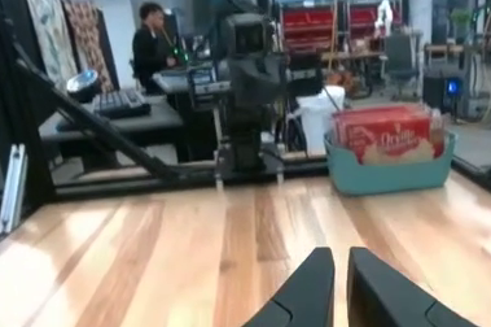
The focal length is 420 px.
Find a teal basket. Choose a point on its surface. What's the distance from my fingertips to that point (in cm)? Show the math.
Where the fingertips would meet: at (342, 266), depth: about 10.9 cm
Teal basket: at (360, 179), depth: about 64.6 cm
Ahead = object depth - fingertip depth = 64.6 - 10.9 = 53.7 cm
Right of the fingertips: about 8.0 cm
Down from the fingertips: about -4.1 cm
Distance = sqrt(ahead^2 + right^2 + down^2) = sqrt(53.7^2 + 8.0^2 + (-4.1)^2) = 54.4 cm
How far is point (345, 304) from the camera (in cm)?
40.0
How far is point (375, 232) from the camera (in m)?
0.54
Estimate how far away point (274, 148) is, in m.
0.81
